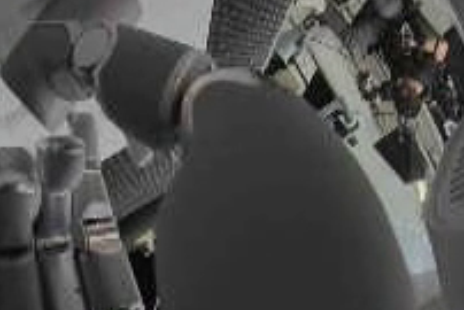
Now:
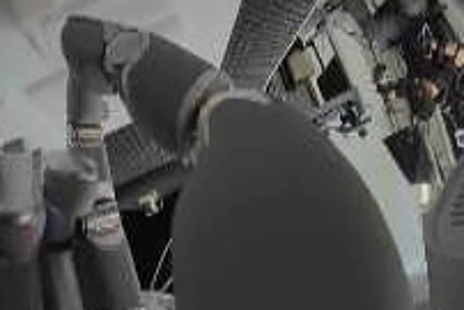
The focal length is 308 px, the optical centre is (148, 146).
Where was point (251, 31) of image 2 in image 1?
[226, 42]
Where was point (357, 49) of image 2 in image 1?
[338, 60]
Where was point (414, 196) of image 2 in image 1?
[411, 195]
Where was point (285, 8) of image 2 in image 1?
[258, 15]
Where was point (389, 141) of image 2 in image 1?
[379, 145]
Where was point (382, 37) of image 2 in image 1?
[361, 44]
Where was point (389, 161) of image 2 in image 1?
[382, 164]
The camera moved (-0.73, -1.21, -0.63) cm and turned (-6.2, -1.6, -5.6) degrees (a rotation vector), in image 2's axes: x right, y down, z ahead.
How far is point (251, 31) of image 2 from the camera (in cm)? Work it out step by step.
Match in image 1: (226, 42)
Lens distortion: too large to triangulate
Depth by eye: about 27.8 cm
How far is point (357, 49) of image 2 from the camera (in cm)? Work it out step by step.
Match in image 1: (338, 60)
Lens distortion: too large to triangulate
Depth by eye: about 247.8 cm
